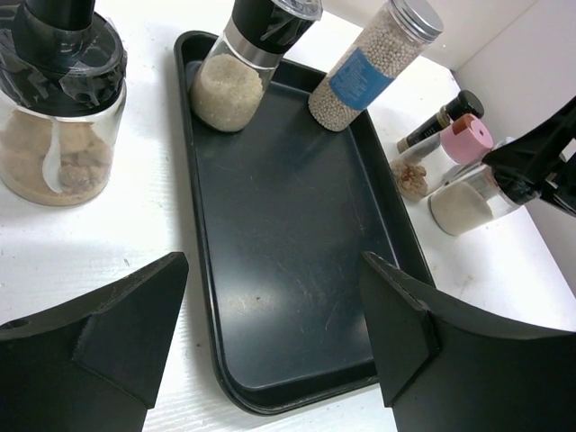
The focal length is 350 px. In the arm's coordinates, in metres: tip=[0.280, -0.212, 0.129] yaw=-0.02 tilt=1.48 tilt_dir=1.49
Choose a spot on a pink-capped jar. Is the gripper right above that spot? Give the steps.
Pink-capped jar: at (428, 164)
Where the gripper would land: (184, 328)
Gap right in the image ≈ 0.237 m
Gap up in the image ≈ 0.208 m
Image right, in the arm's axes = (cos(yaw), sin(yaw)) = (cos(-0.02), sin(-0.02)) = (1.000, -0.020)
Image up, in the arm's axes = (-sin(yaw), cos(yaw)) = (0.020, 1.000)
Move = gap right × image right + gap up × image up = 0.237 × (1.000, -0.020) + 0.208 × (0.020, 1.000) = (0.241, 0.203) m
Goal = tip + move = (0.280, -0.212) + (0.241, 0.203) = (0.521, -0.009) m
Distance to move = √(0.241² + 0.203²) = 0.315 m
Lined up (within 0.02 m)? 0.315 ≥ 0.02, so no
